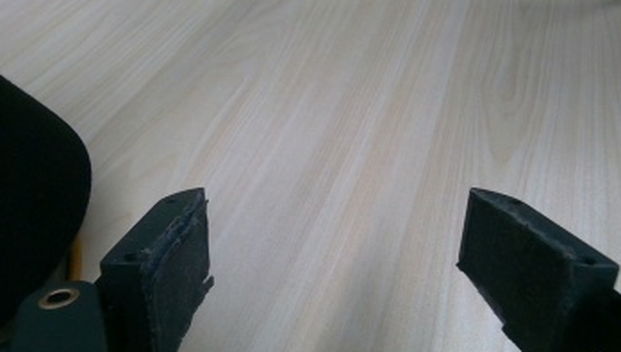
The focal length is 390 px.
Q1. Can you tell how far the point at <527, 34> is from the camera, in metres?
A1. It's roughly 0.276 m from the lens.

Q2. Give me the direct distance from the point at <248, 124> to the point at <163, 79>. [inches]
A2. My estimate is 3.0 in.

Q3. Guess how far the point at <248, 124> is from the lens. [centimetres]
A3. The depth is 23.0 cm.

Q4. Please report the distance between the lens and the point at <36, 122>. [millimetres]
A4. That's 152 mm.

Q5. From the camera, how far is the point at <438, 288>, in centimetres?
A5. The point at <438, 288> sits about 16.6 cm away.

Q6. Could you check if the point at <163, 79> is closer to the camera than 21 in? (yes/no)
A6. Yes

